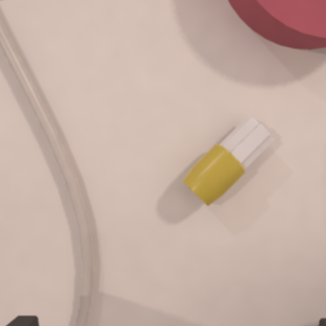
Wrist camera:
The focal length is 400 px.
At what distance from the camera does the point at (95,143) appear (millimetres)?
146
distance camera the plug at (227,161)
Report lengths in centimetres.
13.8
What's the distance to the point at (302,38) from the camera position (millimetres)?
138
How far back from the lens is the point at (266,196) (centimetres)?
15.5
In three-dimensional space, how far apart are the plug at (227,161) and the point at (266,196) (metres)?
0.028
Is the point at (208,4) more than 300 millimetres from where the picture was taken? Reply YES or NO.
NO
